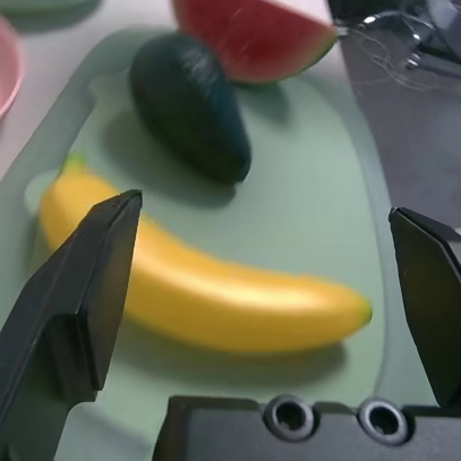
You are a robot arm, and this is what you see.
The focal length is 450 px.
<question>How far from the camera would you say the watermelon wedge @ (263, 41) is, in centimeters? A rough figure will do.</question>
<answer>The watermelon wedge @ (263, 41) sits about 32 cm away.</answer>
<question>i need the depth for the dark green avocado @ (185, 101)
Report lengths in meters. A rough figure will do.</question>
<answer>It's 0.24 m away.</answer>
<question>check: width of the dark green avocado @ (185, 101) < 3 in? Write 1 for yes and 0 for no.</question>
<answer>1</answer>
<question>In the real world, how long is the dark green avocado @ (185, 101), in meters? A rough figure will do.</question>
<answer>It measures roughly 0.09 m.</answer>
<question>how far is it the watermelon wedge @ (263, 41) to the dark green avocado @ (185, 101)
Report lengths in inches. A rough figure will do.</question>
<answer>4 in or so.</answer>
